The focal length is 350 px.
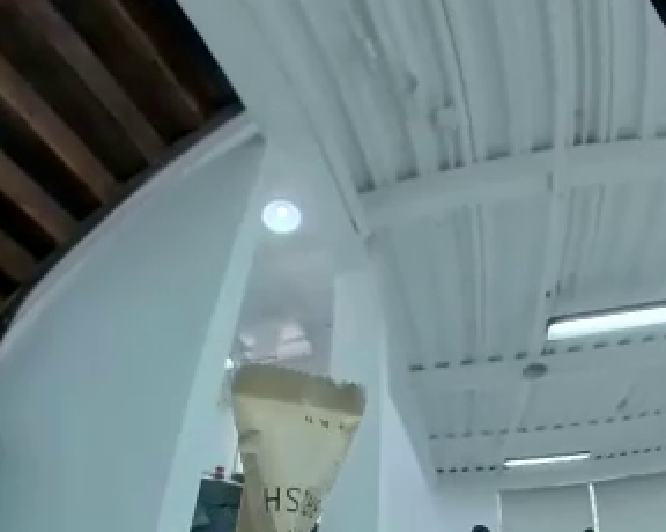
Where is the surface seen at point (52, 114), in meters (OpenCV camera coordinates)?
(-1.087, -0.708, 1.197)

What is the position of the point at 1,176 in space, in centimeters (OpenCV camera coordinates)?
(-128.7, -47.1, 109.7)

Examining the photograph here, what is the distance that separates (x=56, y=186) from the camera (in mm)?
1313

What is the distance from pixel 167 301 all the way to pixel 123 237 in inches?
32.02

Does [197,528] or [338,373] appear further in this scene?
[338,373]

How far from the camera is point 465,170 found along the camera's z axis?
6.096 feet

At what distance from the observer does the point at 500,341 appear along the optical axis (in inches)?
113.85

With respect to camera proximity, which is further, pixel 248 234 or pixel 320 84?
pixel 320 84

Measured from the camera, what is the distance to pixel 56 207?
1329 millimetres

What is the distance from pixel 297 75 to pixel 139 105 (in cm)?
66.9

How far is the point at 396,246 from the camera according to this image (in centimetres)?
230.3

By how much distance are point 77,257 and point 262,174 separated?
3.984 feet

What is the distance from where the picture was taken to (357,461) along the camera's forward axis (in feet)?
4.109

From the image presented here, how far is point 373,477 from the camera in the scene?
1187 millimetres

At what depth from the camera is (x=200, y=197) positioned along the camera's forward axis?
1410mm

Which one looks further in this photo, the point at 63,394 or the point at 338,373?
the point at 338,373

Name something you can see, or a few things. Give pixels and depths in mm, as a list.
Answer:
- wrapper (292, 493): 85 mm

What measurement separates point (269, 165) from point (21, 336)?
1.507m
